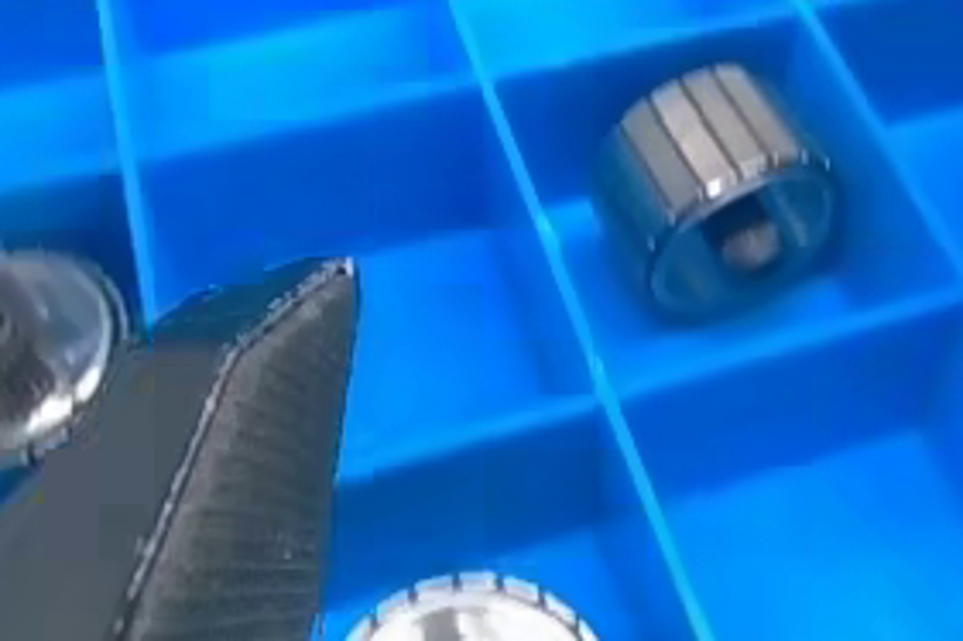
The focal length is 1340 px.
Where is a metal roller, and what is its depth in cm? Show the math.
Position in the image: (711, 190)
Edge pixels: (647, 96), (776, 290)
Size in the image = √((776 − 647)² + (290 − 96)²) = 233 px
Actual size ≈ 3.5 cm
Distance from the camera = focal length × actual size / size in the image = 1340 × 3.5 / 233 = 20.1 cm
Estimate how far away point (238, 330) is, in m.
0.083
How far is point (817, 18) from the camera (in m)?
0.209
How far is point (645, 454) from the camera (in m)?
0.178
